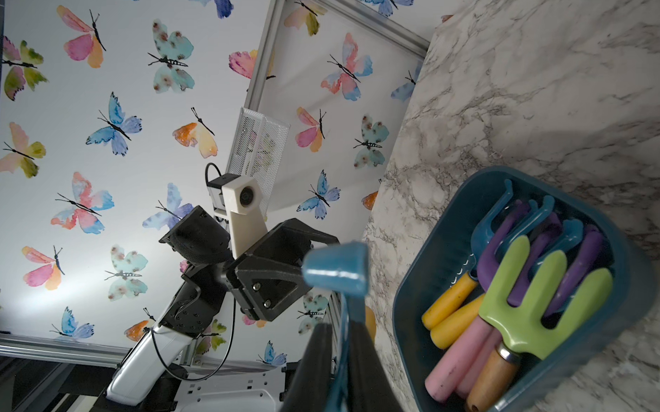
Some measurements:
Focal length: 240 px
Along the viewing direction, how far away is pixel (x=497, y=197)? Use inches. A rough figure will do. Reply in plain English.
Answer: Around 11 inches.
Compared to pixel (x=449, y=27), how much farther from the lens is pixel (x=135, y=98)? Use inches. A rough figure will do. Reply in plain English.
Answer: Around 3 inches deeper.
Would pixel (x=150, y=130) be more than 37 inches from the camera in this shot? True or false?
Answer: false
